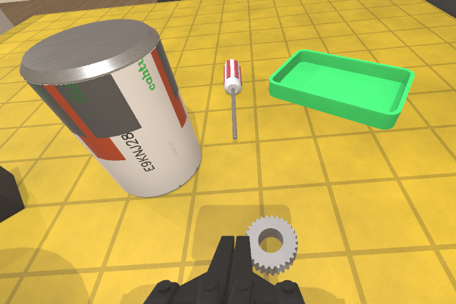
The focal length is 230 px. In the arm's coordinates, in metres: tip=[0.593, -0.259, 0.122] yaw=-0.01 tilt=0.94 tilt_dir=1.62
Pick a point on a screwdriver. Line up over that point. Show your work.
Screwdriver: at (233, 87)
Where the gripper would land, going straight down: (245, 271)
Offset right in the image ~ -0.020 m
Offset up in the image ~ 0.192 m
Image right, in the arm's axes = (cos(yaw), sin(yaw)) = (cos(-0.01), sin(-0.01)) = (1.000, -0.010)
Image up, in the arm's axes = (-sin(yaw), cos(yaw)) = (0.010, 1.000)
Move = offset right * image right + offset up * image up = -0.020 * (1.000, -0.010) + 0.192 * (0.010, 1.000) = (-0.018, 0.192) m
New position = tip + move = (0.593, -0.259) + (-0.018, 0.192) = (0.575, -0.067) m
Distance to move = sqrt((-0.018)**2 + 0.192**2) = 0.193 m
Lined up already (within 0.02 m)? 0.193 >= 0.02, so no
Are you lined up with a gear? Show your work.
Gear: at (279, 233)
Where the gripper would land, going straight down: (245, 271)
Offset right in the image ~ 0.022 m
Offset up in the image ~ 0.019 m
Image right, in the arm's axes = (cos(yaw), sin(yaw)) = (cos(-0.01), sin(-0.01)) = (1.000, -0.010)
Image up, in the arm's axes = (-sin(yaw), cos(yaw)) = (0.010, 1.000)
Move = offset right * image right + offset up * image up = 0.022 * (1.000, -0.010) + 0.019 * (0.010, 1.000) = (0.022, 0.019) m
New position = tip + move = (0.593, -0.259) + (0.022, 0.019) = (0.615, -0.240) m
Distance to move = sqrt(0.022**2 + 0.019**2) = 0.029 m
Lined up (within 0.02 m)? 0.029 >= 0.02, so no
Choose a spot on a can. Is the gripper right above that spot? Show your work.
Can: at (118, 102)
Where the gripper would land, going straight down: (245, 271)
Offset right in the image ~ -0.061 m
Offset up in the image ~ 0.060 m
Image right, in the arm's axes = (cos(yaw), sin(yaw)) = (cos(-0.01), sin(-0.01)) = (1.000, -0.010)
Image up, in the arm's axes = (-sin(yaw), cos(yaw)) = (0.010, 1.000)
Move = offset right * image right + offset up * image up = -0.061 * (1.000, -0.010) + 0.060 * (0.010, 1.000) = (-0.060, 0.061) m
New position = tip + move = (0.593, -0.259) + (-0.060, 0.061) = (0.533, -0.198) m
Distance to move = sqrt((-0.060)**2 + 0.061**2) = 0.086 m
Lined up (within 0.02 m)? 0.086 >= 0.02, so no
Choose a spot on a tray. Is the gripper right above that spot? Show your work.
Tray: at (345, 86)
Where the gripper would land, going straight down: (245, 271)
Offset right in the image ~ 0.108 m
Offset up in the image ~ 0.196 m
Image right, in the arm's axes = (cos(yaw), sin(yaw)) = (cos(-0.01), sin(-0.01)) = (1.000, -0.010)
Image up, in the arm's axes = (-sin(yaw), cos(yaw)) = (0.010, 1.000)
Move = offset right * image right + offset up * image up = 0.108 * (1.000, -0.010) + 0.196 * (0.010, 1.000) = (0.110, 0.195) m
New position = tip + move = (0.593, -0.259) + (0.110, 0.195) = (0.703, -0.064) m
Distance to move = sqrt(0.110**2 + 0.195**2) = 0.224 m
Lined up (within 0.02 m)? 0.224 >= 0.02, so no
